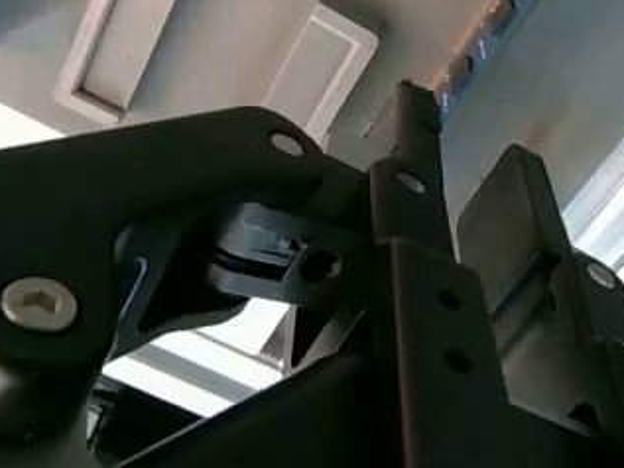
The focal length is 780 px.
Question: Is the spot at 437,65 more in the foreground than the spot at 347,234? Write 1 for yes and 0 for no.
Answer: 0

Question: Is the spot at 589,315 more in the foreground than the spot at 56,219? Write 1 for yes and 0 for no.
Answer: 0

Question: Is the spot at 378,266 more in the foreground than the spot at 595,193? Write 1 for yes and 0 for no.
Answer: 1

